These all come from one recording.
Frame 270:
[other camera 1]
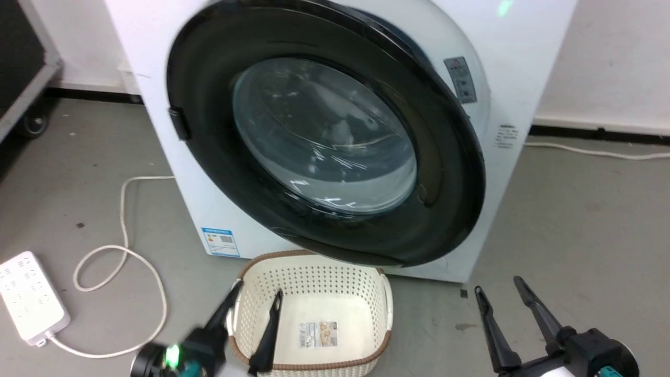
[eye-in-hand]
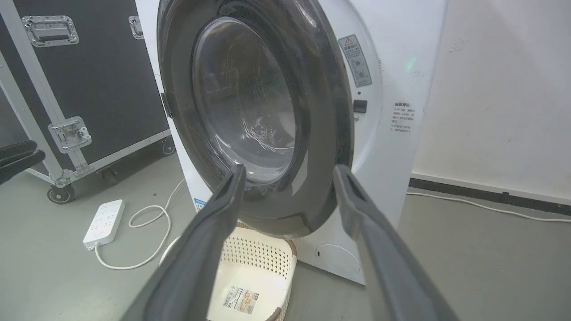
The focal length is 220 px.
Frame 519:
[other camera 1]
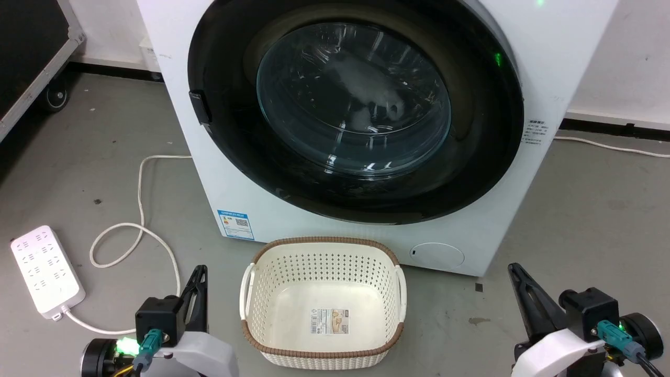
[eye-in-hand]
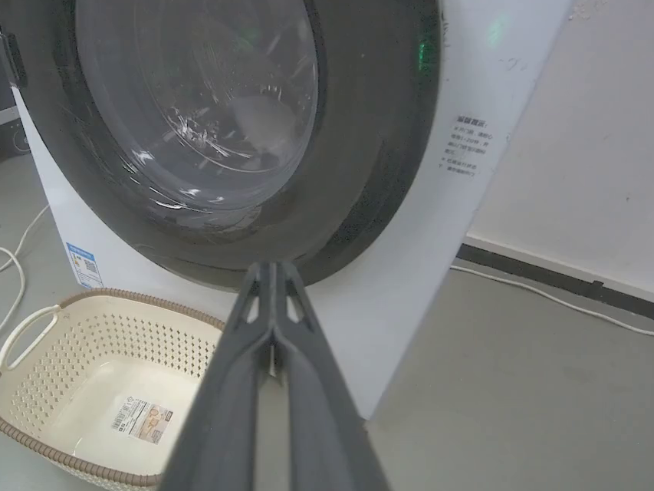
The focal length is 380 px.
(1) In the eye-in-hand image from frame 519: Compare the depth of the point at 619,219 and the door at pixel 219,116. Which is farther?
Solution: The point at 619,219 is more distant.
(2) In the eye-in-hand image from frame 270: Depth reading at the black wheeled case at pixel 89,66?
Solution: 88.7 centimetres from the camera.
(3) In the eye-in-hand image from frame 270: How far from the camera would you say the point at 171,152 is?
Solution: 141.0 centimetres, roughly.
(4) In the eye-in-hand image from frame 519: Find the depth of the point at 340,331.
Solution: Roughly 52.1 centimetres from the viewpoint.
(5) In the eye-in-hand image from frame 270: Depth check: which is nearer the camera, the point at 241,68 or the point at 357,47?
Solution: It's the point at 357,47.
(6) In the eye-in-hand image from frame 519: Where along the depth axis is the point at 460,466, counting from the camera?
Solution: Around 61.2 centimetres.
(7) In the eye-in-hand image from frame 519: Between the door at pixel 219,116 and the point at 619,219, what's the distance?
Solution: Around 84.4 centimetres, point to point.
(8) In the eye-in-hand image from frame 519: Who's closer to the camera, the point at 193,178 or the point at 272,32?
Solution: The point at 272,32 is closer.
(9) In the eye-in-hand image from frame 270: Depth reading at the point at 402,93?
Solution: Approximately 34.5 centimetres.
